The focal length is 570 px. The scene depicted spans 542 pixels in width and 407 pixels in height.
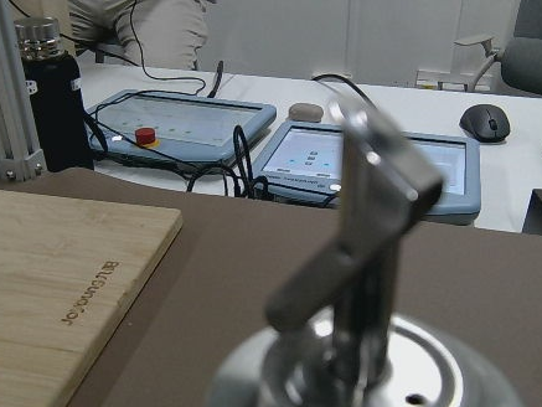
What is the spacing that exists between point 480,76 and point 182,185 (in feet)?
5.164

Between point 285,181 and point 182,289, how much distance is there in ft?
1.050

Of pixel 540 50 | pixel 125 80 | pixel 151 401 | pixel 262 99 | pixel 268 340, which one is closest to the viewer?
pixel 268 340

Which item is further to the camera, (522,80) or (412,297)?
(522,80)

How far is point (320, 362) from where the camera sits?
0.187m

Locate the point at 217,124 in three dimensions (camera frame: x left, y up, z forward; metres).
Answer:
(0.082, 0.121, 0.884)

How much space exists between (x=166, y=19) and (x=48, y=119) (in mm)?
886

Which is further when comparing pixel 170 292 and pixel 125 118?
pixel 125 118

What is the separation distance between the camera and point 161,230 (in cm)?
45.9

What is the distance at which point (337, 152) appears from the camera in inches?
31.70

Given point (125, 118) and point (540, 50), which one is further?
point (540, 50)

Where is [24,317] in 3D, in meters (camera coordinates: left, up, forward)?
(0.158, -0.073, 0.370)

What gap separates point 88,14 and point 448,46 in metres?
1.370

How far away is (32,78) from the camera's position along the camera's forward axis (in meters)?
0.624

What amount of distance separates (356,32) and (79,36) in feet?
3.753

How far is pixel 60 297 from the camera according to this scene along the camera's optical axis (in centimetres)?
38.7

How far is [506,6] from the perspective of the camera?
211.1 cm

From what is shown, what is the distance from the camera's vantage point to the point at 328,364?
186mm

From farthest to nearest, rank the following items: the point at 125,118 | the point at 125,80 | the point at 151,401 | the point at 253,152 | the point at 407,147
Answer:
the point at 125,80 > the point at 125,118 > the point at 253,152 > the point at 151,401 > the point at 407,147

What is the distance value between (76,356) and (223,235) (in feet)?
0.571

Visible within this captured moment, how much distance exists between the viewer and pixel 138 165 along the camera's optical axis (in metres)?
0.801

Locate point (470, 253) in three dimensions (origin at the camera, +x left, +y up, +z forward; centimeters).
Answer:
(-16.1, -4.1, 45.9)

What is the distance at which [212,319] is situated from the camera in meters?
0.391
